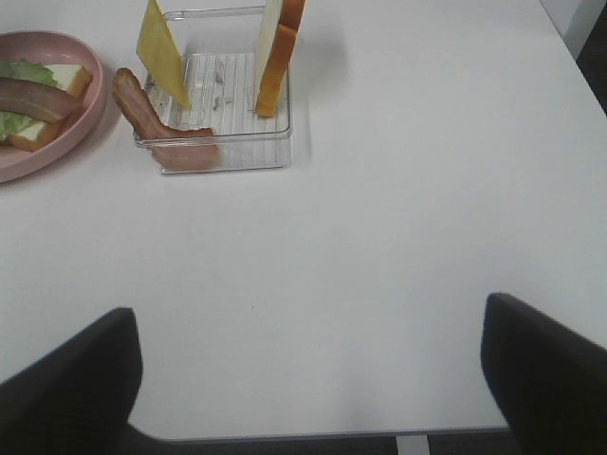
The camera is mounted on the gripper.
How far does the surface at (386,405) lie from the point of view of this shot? approx. 31.5 centimetres
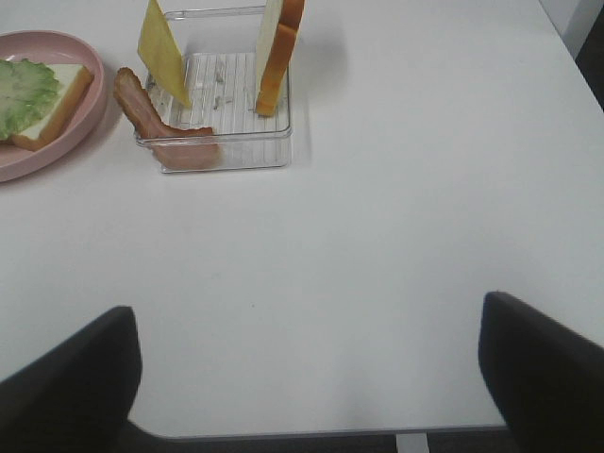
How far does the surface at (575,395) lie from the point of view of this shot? approx. 8.3 centimetres
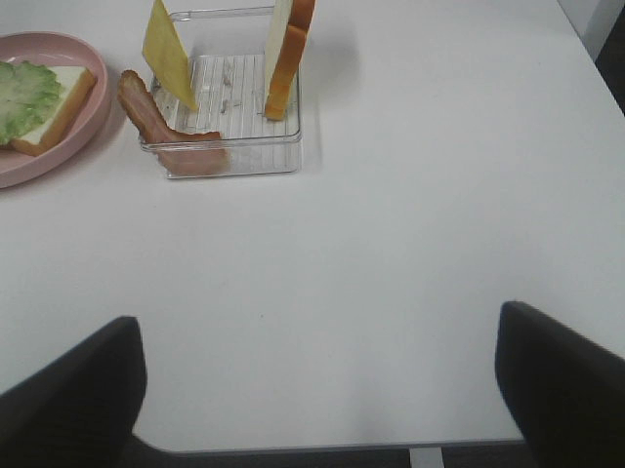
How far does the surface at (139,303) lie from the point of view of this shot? approx. 36.9 centimetres
